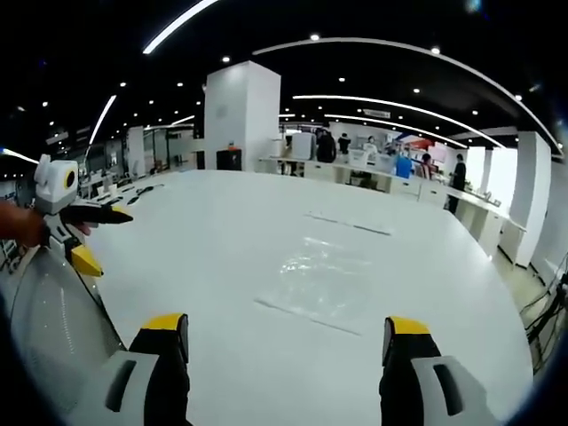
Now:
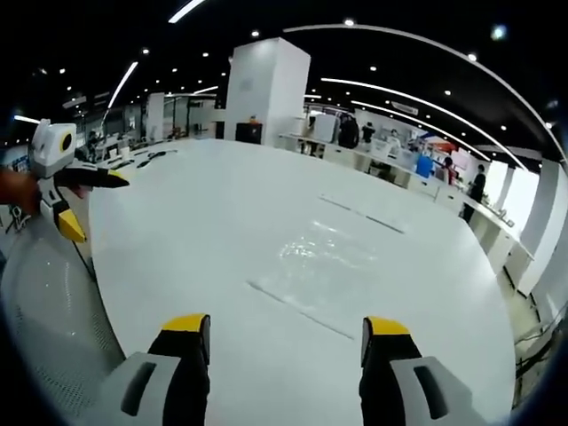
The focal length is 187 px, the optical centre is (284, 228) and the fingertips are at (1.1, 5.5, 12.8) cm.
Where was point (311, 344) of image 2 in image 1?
[324, 345]
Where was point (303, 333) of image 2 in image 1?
[313, 336]
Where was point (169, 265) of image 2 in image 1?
[177, 294]
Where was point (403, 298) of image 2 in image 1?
[401, 293]
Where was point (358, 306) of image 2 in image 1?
[361, 307]
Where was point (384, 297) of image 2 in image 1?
[383, 295]
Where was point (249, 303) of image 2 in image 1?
[259, 318]
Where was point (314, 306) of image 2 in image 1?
[319, 312]
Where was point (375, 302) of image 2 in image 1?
[378, 301]
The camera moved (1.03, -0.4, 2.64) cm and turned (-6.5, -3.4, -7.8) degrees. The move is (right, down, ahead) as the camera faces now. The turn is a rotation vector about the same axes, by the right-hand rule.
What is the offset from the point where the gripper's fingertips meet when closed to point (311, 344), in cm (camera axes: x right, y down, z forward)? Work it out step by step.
Match in image 1: (324, 345)
Lens distortion: too large to triangulate
Depth by eye ≈ 18.4 cm
Right of the camera ≈ 3.1 cm
Down from the camera ≈ 13.4 cm
Offset = (right, down, depth) - fingertips = (3.1, 13.4, 18.4) - (1.1, 5.5, 12.8) = (2.0, 7.9, 5.6) cm
Between the fingers? no
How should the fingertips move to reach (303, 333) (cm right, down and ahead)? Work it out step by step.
Match in image 1: (313, 336)
Lens distortion: too large to triangulate
Depth by eye ≈ 19.7 cm
Right of the camera ≈ 2.2 cm
Down from the camera ≈ 12.5 cm
Offset = (right, down, depth) - fingertips = (2.2, 12.5, 19.7) - (1.1, 5.5, 12.8) = (1.1, 7.0, 6.9) cm
Between the fingers? no
